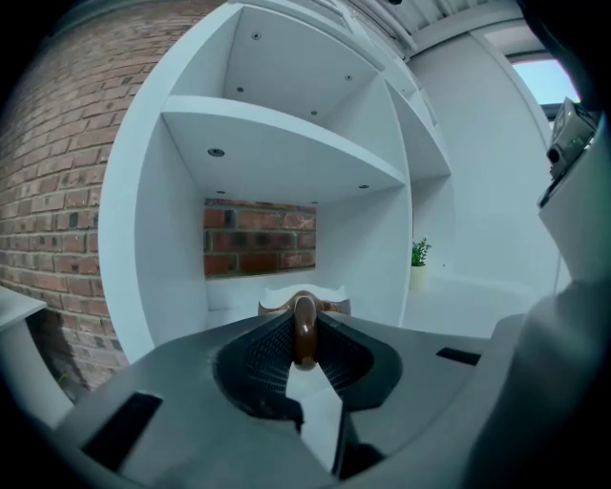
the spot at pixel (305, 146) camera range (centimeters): 10.8
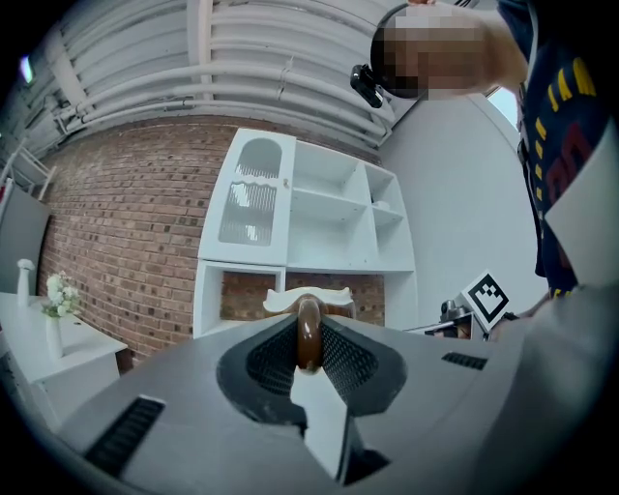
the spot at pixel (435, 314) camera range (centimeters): 81.3
